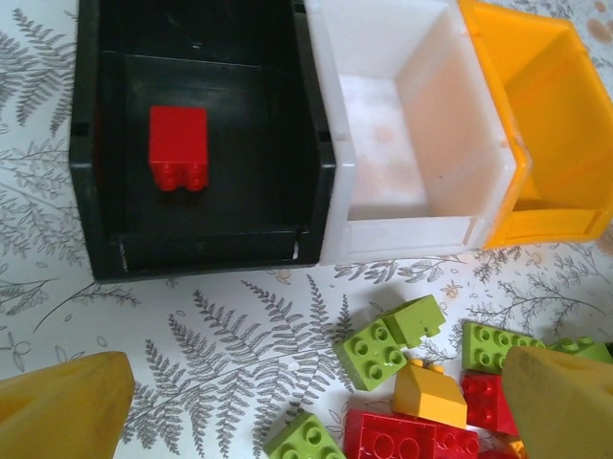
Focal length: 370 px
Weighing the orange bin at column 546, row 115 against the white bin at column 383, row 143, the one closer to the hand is the white bin.
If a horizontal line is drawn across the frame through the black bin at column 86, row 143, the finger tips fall below it.
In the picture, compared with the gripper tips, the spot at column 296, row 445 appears lower.
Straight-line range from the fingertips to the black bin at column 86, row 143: 5.3 inches.
